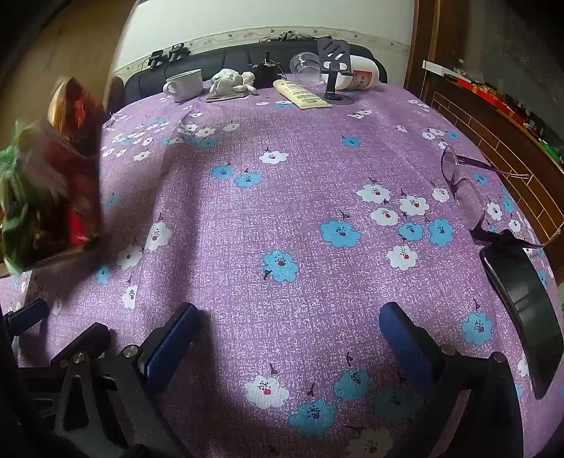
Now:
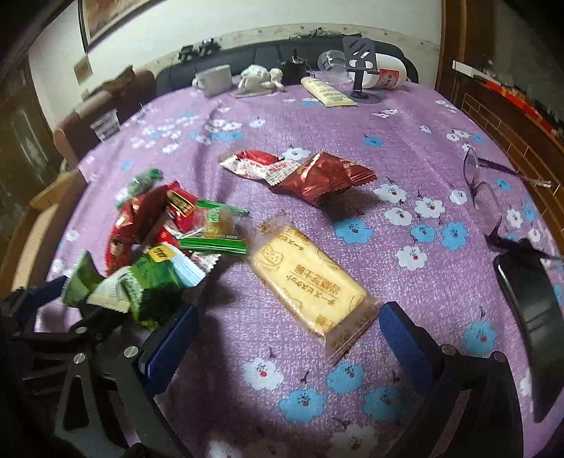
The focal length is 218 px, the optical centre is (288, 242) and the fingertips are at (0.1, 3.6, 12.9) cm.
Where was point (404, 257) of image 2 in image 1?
[395, 257]
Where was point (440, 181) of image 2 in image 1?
[421, 180]
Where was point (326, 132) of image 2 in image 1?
[303, 135]
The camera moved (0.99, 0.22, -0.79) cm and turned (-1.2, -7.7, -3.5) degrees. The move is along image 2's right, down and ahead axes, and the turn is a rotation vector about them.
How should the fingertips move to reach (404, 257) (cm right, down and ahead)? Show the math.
Match in image 1: (395, 257)
Lens distortion: too large to triangulate
Depth by eye ≈ 12.6 cm
Right of the camera ≈ 7.6 cm
Down from the camera ≈ 1.0 cm
From the fingertips = (right, down, depth) - fingertips = (7.6, 1.0, 12.6) - (0.1, 3.6, 12.9) = (7.5, -2.6, -0.3) cm
Is that point where the fingertips would close? no
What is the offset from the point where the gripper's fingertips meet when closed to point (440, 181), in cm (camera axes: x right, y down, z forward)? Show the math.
Match in image 1: (421, 180)
Lens distortion: too large to triangulate
Depth by eye ≈ 15.9 cm
Right of the camera ≈ 14.1 cm
Down from the camera ≈ -5.6 cm
From the fingertips = (right, down, depth) - fingertips = (14.1, -5.6, 15.9) - (0.1, 3.6, 12.9) = (14.0, -9.2, 3.0) cm
Is that point where the fingertips would close? no
